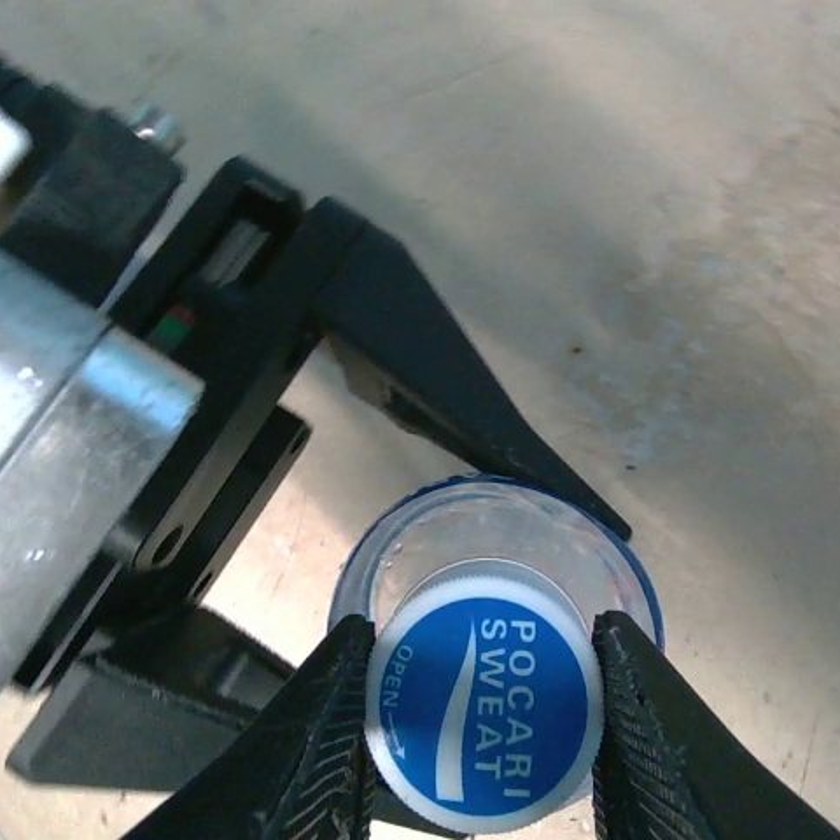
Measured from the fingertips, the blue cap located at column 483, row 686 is 1.2 cm away.
